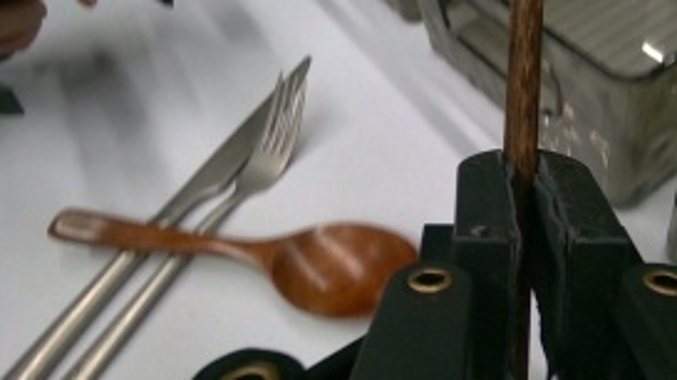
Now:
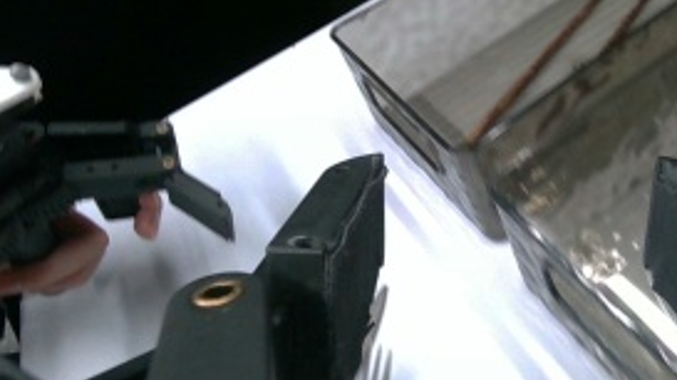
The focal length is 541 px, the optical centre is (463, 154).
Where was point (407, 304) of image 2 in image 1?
[329, 70]
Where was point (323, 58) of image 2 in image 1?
out of view
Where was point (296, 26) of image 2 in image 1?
out of view
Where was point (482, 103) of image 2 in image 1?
out of view
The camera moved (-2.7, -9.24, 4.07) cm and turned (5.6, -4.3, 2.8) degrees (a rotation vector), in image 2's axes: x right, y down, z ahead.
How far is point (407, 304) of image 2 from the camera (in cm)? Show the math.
Same point in image 1: (329, 70)
Lens distortion: small
Corrected for the turn = (329, 70) rotated by (-5.6, 4.3, -2.8) degrees = (370, 130)
Disparity in y = 130 − 304 = -174 px
Pixels from centre = 130 − 154 = -24 px
Depth = (focal length × move down − pixels from centre × move ahead) / disparity = (541 × (-9.24) − (-24) × 4.07) / (-174) = (-4998.84 − (-97.68)) / (-174) = -4901.16 / (-174) = 28.2 cm
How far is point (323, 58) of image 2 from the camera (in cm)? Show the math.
Same point in image 1: out of view, so can't triangulate
Depth by eye ≈ 46.9 cm
